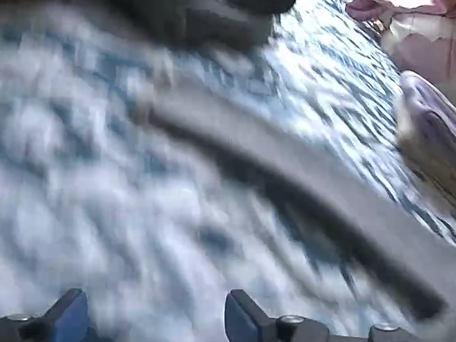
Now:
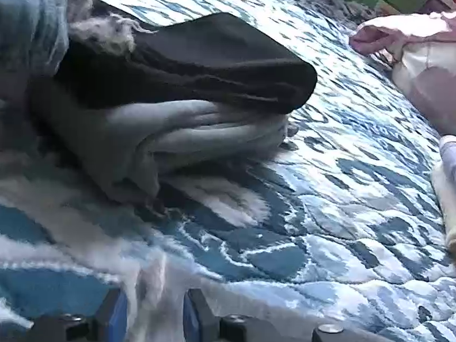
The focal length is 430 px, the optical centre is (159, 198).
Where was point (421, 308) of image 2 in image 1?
[365, 161]
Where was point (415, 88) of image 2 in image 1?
[398, 51]
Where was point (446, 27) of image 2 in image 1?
[430, 1]
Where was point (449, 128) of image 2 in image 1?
hidden
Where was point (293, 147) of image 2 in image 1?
[276, 47]
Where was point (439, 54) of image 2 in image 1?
[421, 24]
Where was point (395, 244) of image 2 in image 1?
[349, 123]
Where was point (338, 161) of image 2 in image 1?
[311, 65]
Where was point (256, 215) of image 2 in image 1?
[245, 70]
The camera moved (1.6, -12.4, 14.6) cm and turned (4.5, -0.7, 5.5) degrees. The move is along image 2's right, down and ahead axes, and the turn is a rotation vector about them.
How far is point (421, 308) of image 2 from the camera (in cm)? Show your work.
Same point in image 1: (365, 161)
Lens distortion: too large to triangulate
Depth ≈ 30.9 cm
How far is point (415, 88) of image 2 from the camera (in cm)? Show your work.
Same point in image 1: (398, 51)
Lens distortion: too large to triangulate
Depth ≈ 86.1 cm
